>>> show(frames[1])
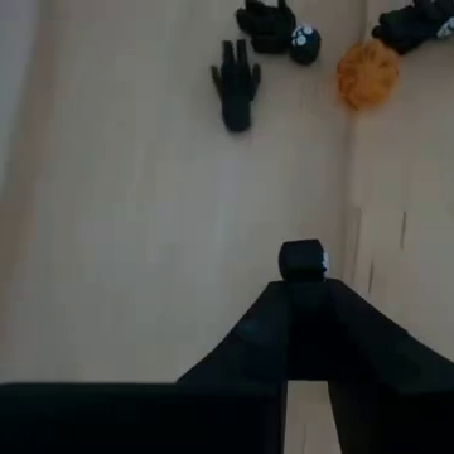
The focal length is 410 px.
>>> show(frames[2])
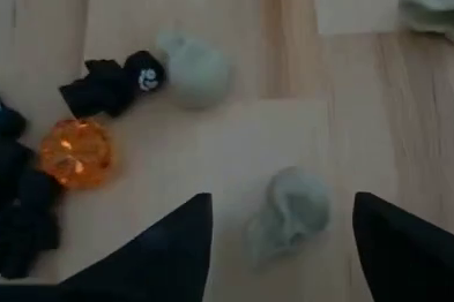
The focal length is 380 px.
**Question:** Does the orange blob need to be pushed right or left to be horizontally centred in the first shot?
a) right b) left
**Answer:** b)

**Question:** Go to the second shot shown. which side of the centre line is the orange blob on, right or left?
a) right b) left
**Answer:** b)

